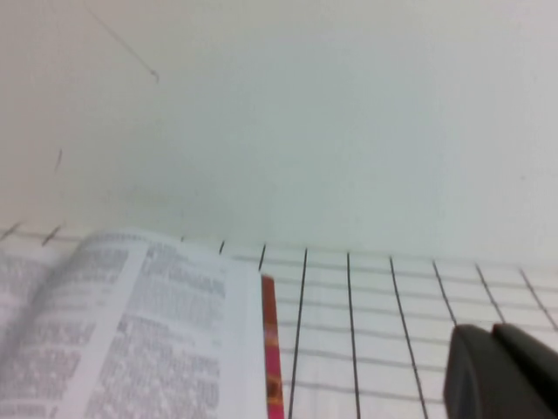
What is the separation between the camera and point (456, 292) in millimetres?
567

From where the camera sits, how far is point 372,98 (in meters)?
0.548

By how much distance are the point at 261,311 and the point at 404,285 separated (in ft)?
0.570

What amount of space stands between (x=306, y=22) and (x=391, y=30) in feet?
0.273

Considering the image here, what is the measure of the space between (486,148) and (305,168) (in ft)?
0.632

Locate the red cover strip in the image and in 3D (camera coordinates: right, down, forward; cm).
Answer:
(271, 350), at (-0.5, 10.8, 44.0)

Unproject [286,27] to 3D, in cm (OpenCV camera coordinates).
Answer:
(0.9, -19.0, 52.2)

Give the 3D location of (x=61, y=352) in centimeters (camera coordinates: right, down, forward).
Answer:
(-14.3, 8.7, 35.4)

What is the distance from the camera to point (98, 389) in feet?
1.082

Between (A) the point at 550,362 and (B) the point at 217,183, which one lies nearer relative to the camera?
(A) the point at 550,362

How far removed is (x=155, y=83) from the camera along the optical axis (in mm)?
560

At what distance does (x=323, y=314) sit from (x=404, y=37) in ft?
0.920

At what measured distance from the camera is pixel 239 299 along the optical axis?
49.2 cm

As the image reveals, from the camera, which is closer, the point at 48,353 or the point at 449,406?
the point at 449,406

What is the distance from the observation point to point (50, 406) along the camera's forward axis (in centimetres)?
30.9

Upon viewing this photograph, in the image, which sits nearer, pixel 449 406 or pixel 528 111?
pixel 449 406

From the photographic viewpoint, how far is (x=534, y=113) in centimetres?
54.4

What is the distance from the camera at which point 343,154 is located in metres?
0.579
